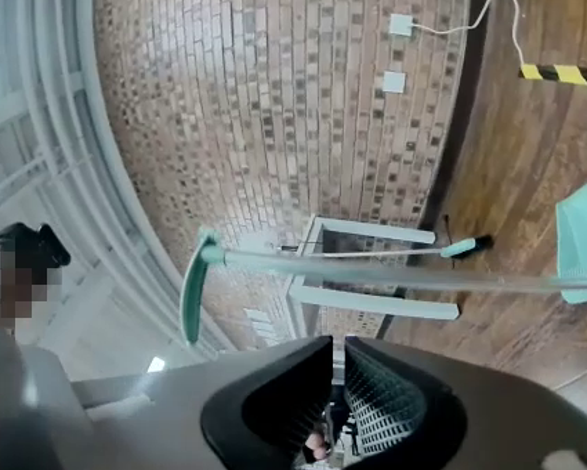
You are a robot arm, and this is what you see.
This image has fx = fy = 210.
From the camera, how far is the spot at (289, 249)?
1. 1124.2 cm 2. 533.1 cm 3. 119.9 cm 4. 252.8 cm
3
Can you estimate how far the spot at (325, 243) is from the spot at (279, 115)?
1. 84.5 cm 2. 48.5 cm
1
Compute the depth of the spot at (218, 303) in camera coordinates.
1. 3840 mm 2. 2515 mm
2
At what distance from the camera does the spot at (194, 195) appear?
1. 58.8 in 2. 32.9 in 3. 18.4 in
1
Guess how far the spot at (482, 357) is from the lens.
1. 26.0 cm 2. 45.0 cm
2
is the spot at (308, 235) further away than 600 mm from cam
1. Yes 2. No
1
